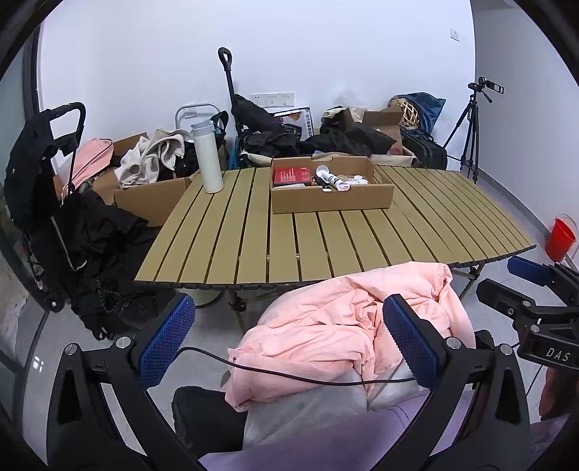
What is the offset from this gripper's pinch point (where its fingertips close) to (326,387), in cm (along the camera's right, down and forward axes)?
(4.8, 16.1, 9.5)

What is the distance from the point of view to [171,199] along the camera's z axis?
30.56 inches

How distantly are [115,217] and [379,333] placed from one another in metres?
0.871

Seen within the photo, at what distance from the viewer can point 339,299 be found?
0.317m

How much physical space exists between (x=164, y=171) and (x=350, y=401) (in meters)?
0.934

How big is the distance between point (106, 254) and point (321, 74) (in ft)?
4.408

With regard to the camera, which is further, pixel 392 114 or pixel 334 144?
pixel 334 144

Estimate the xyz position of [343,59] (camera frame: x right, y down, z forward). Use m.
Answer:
(0.312, -0.957, 0.952)

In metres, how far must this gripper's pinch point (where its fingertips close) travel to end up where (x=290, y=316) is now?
0.216

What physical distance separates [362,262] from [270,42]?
47.93 inches

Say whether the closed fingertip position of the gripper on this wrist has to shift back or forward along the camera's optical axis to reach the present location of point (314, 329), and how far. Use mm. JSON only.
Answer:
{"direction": "forward", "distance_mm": 161}

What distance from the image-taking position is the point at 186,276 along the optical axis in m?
0.394

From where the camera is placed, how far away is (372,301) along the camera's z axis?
0.307 meters

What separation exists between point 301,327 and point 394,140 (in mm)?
781

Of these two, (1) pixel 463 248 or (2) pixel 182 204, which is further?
(2) pixel 182 204

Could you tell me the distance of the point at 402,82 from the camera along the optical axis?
3.271 feet

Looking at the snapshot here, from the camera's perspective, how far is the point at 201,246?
46.2 cm

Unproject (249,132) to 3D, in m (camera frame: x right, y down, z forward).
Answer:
(-0.179, -0.464, 0.972)

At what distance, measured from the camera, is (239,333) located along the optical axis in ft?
2.608

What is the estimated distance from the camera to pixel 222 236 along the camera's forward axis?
0.485 meters

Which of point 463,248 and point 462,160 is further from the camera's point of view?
point 462,160

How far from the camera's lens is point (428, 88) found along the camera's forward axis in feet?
3.254

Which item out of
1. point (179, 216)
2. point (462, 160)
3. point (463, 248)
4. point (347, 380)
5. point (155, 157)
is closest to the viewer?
point (347, 380)

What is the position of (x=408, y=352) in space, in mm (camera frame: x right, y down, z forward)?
(52, 52, 75)

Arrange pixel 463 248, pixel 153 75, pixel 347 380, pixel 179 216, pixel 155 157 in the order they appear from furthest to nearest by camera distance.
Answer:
1. pixel 153 75
2. pixel 155 157
3. pixel 179 216
4. pixel 463 248
5. pixel 347 380

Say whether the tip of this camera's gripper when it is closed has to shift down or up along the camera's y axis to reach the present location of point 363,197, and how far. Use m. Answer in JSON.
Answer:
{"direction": "up", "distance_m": 0.117}

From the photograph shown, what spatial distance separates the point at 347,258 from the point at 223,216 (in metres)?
0.322
